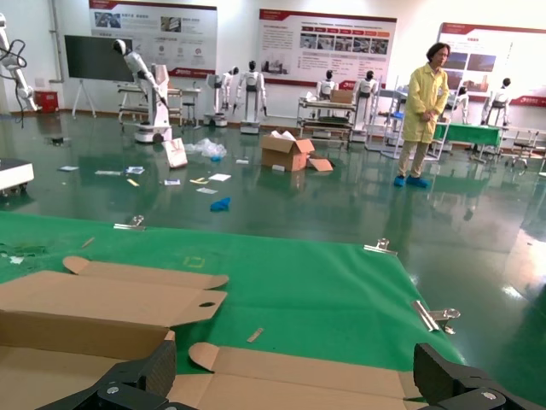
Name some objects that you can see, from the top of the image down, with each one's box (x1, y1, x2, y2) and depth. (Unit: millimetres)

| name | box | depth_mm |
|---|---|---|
| wall poster | [89, 0, 218, 79] | 6261 |
| wall poster | [258, 9, 397, 90] | 6120 |
| humanoid robot | [0, 14, 38, 196] | 2826 |
| wall poster | [439, 23, 546, 107] | 5495 |
| black display screen | [65, 35, 133, 82] | 6137 |
| humanoid robot | [113, 39, 172, 144] | 5093 |
| humanoid robot | [234, 61, 267, 134] | 6318 |
| humanoid robot | [204, 67, 239, 127] | 6352 |
| humanoid robot | [353, 70, 378, 129] | 6001 |
| humanoid robot | [311, 70, 339, 118] | 6205 |
| humanoid robot | [481, 78, 511, 126] | 5474 |
| humanoid robot | [455, 86, 469, 125] | 5650 |
| brown cardboard box | [330, 90, 353, 104] | 6157 |
| red box | [34, 91, 59, 113] | 6204 |
| brown cardboard box | [260, 135, 314, 172] | 4253 |
| clear plastic bag | [184, 138, 227, 158] | 4972 |
| brown cardboard box | [0, 257, 227, 410] | 423 |
| brown cardboard box | [169, 343, 426, 410] | 409 |

